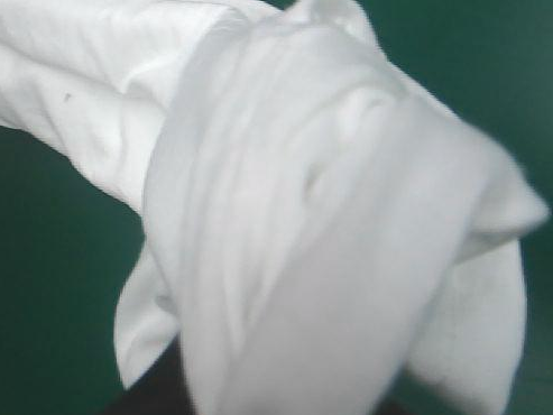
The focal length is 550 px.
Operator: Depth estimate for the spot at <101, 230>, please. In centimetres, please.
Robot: ~32.4cm.
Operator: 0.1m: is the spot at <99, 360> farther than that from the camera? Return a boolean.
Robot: True
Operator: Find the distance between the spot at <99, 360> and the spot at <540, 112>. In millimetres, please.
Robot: ~267mm.
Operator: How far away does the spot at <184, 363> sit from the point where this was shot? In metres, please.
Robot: ~0.084m.
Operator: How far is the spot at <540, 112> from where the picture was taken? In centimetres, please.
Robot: ~19.4cm.
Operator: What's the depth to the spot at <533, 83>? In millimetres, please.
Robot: ~195mm.
